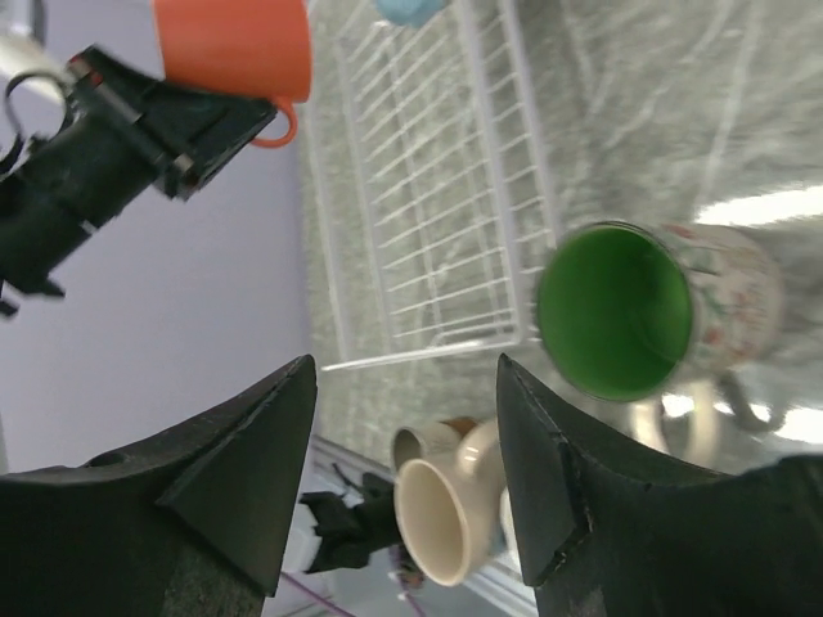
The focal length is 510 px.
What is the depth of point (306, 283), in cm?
89.2
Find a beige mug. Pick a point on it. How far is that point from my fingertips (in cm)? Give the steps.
Where the fingertips would meet: at (403, 368), depth ≈ 14.9 cm
Beige mug: at (430, 514), depth ≈ 42.6 cm
Ahead = object depth − fingertip depth = 42.6 − 14.9 = 27.7 cm
Right of the fingertips ≈ 1.3 cm
Down from the fingertips ≈ 15.8 cm
Total distance = √(ahead² + right² + down²) = √(27.7² + 1.3² + 15.8²) = 31.9 cm
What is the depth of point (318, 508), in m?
0.597
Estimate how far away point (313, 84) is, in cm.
81.3
